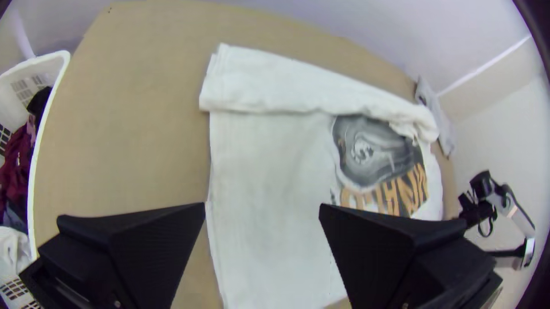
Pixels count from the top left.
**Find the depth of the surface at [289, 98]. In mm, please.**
296 millimetres

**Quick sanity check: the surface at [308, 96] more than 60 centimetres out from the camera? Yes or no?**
no

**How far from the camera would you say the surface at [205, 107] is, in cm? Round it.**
24 centimetres

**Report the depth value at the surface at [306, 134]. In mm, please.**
290 millimetres

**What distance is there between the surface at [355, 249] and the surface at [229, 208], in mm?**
174 millimetres

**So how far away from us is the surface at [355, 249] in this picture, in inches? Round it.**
3 inches

